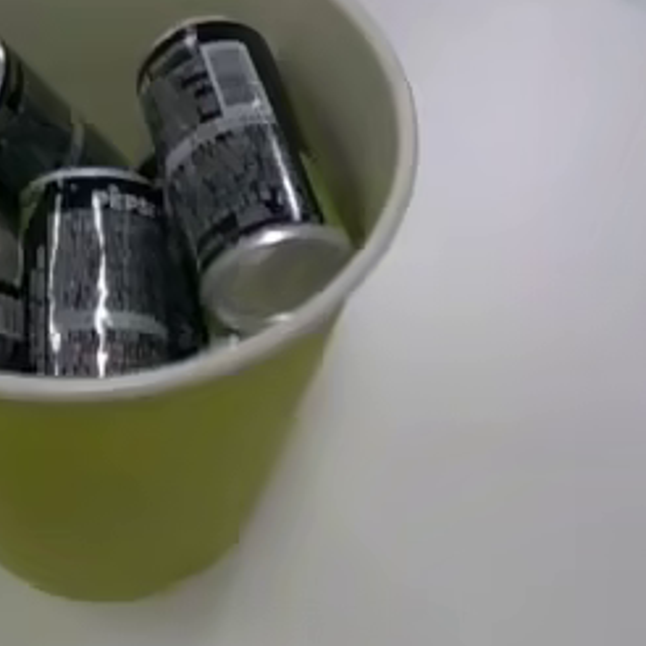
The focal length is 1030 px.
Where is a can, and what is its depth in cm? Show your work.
Location: (224, 135)
Edges: (166, 199), (299, 144)
Size in pixels = √((299 - 166)² + (199 - 144)²) = 144 px
Actual size ≈ 4.7 cm
Distance from the camera = focal length · actual size / size in pixels = 1030 · 4.7 / 144 = 33.6 cm
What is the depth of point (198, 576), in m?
0.478
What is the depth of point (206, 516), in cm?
39.8
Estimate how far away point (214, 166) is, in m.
0.330
